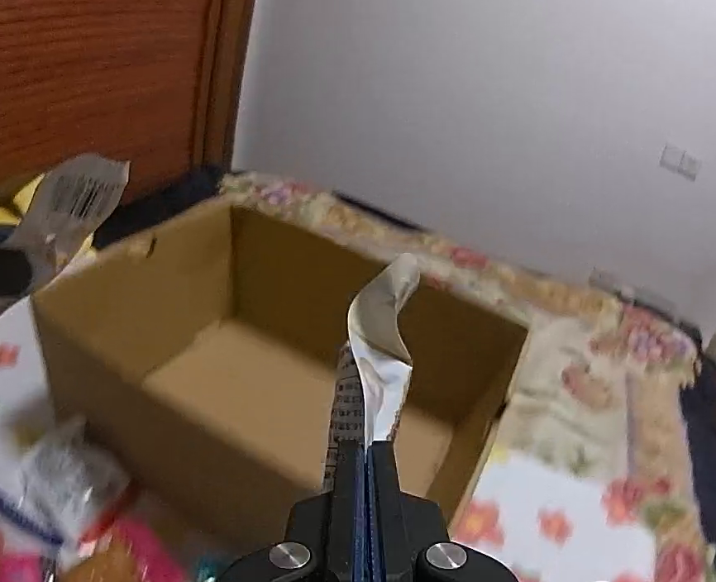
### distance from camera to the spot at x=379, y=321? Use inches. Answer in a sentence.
The spot at x=379, y=321 has a depth from the camera of 5.5 in.

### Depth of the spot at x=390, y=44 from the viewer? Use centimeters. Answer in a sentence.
The distance between the lens and the spot at x=390, y=44 is 198.9 cm.

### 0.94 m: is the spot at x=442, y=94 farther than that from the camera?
Yep

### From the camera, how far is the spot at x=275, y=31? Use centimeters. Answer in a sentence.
In camera coordinates, the spot at x=275, y=31 has a depth of 214.9 cm.

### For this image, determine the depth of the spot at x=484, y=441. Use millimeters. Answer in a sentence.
The spot at x=484, y=441 is at a depth of 284 mm.

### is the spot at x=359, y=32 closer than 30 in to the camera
Nope

